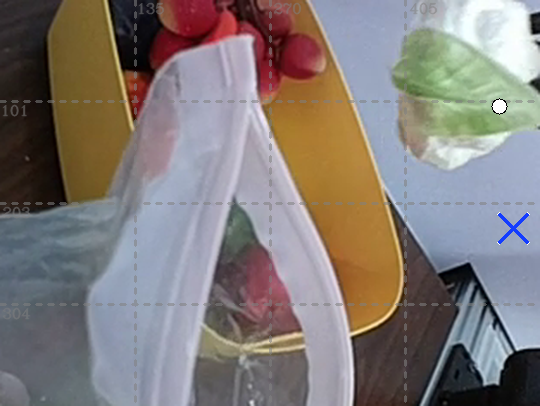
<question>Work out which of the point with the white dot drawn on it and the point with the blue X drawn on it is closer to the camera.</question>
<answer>the point with the white dot drawn on it</answer>
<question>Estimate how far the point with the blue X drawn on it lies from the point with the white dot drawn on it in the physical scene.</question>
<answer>~18.7 in</answer>
